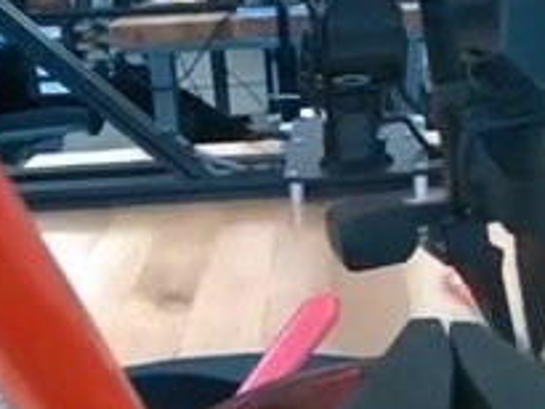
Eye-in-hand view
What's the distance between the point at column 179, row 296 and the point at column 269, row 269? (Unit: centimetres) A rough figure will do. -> 7 centimetres
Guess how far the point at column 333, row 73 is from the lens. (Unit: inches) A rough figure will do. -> 28 inches
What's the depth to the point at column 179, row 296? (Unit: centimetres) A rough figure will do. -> 61 centimetres
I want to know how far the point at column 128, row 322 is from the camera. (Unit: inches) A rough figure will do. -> 23 inches
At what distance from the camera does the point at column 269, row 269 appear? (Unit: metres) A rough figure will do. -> 0.63 metres
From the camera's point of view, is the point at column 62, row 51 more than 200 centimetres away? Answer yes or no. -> No
